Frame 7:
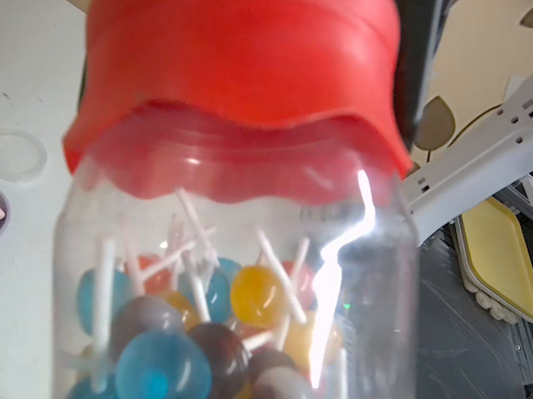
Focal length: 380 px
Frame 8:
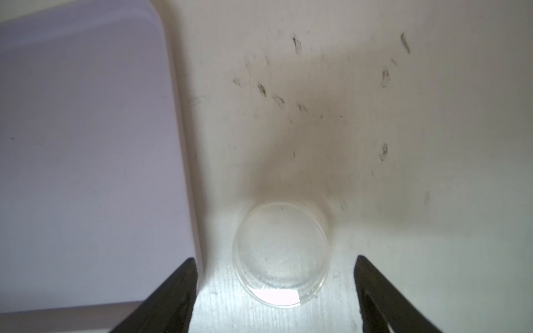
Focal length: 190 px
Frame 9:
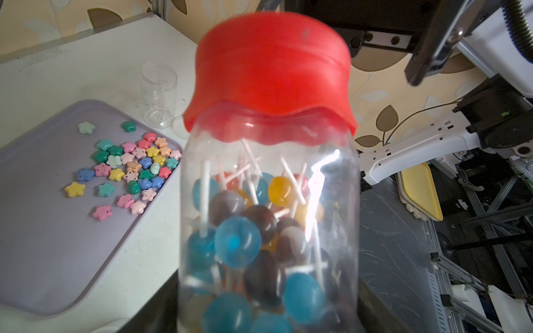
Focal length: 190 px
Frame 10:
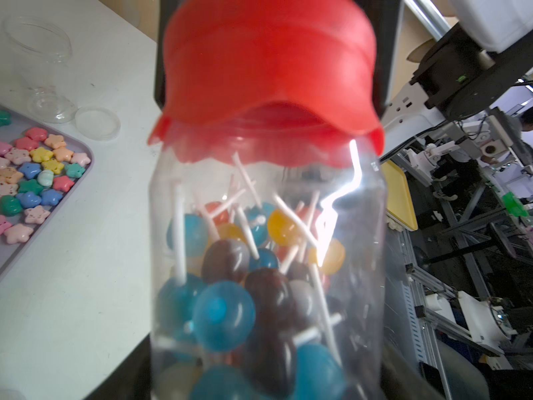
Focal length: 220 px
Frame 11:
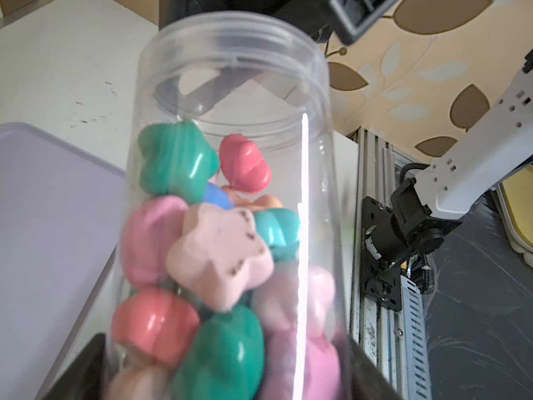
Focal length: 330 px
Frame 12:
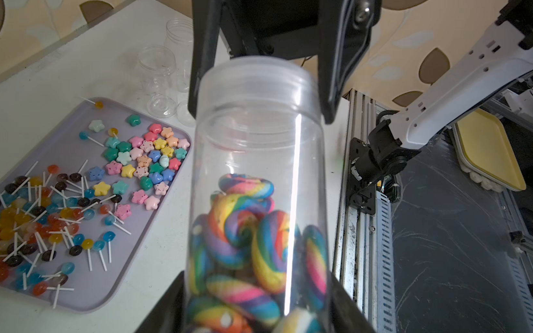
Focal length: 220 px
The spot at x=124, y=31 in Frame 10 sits 53cm from the camera.
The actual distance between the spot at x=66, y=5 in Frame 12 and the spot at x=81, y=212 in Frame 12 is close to 47cm.
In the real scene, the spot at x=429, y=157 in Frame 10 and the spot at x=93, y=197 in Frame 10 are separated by 145cm, point to point.
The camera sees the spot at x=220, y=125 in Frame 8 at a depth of 14cm.
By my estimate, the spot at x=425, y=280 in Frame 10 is 73cm from the camera.
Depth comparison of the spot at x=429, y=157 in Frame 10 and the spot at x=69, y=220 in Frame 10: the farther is the spot at x=429, y=157 in Frame 10.
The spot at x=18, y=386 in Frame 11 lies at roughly 30cm from the camera.
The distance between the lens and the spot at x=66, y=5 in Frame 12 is 46cm.
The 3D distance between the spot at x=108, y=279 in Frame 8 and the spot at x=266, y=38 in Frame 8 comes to 21cm.
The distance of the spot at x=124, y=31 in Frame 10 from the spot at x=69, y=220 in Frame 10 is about 47cm.
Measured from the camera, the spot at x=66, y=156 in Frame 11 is 42cm away.
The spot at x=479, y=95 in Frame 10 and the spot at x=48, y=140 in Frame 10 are 61cm apart.
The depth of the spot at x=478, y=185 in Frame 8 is 12cm.
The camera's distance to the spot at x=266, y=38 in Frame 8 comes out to 13cm.
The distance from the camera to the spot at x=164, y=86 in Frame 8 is 14cm.
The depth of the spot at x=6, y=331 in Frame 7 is 31cm.
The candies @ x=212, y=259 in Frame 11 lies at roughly 8cm from the camera.
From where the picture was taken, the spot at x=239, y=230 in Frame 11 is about 8cm away.
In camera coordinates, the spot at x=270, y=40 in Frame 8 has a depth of 13cm.
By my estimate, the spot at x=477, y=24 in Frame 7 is 64cm from the camera.
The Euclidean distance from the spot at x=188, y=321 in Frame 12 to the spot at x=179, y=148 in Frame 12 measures 38cm.
